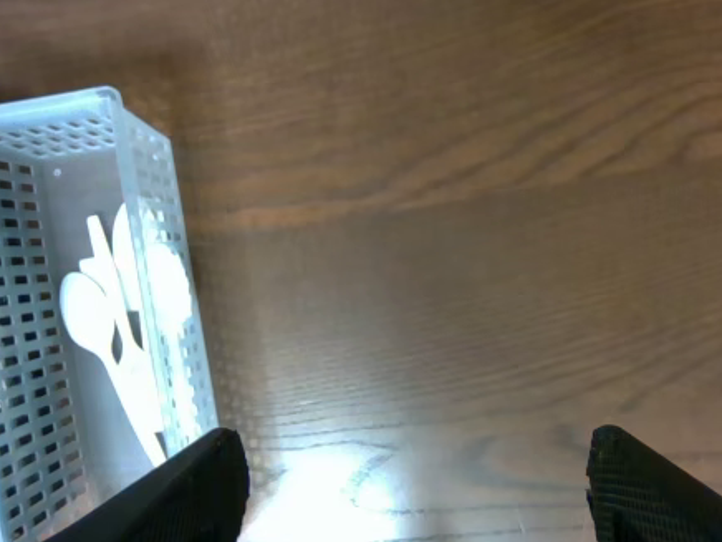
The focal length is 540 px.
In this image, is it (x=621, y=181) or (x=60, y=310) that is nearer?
(x=621, y=181)

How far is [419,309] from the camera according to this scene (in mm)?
403

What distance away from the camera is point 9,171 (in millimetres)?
396

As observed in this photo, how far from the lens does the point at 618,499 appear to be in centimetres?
7.9

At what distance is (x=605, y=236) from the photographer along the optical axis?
0.387 meters

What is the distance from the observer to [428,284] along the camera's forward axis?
402 mm

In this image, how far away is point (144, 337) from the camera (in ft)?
1.361

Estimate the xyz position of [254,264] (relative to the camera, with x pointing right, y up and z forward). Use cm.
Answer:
(-7.9, 0.5, 41.6)

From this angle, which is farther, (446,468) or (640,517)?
(446,468)

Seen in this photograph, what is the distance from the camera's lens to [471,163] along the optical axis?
15.59 inches

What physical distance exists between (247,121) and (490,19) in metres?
0.197

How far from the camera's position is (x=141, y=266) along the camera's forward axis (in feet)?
1.107

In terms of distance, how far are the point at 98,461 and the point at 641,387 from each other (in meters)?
0.417

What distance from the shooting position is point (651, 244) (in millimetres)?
383

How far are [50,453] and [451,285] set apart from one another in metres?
0.311

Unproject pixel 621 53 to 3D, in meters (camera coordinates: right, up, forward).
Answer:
(0.194, 0.161, 0.382)

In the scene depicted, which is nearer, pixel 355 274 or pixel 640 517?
pixel 640 517

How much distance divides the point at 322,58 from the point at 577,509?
39.1cm

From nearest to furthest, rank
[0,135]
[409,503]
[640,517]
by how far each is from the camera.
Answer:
[640,517]
[0,135]
[409,503]

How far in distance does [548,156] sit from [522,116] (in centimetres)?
3.6

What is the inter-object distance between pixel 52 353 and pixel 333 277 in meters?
0.215

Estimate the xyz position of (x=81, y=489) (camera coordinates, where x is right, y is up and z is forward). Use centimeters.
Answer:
(-21.0, -16.5, 42.3)

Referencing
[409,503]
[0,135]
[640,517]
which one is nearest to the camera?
[640,517]
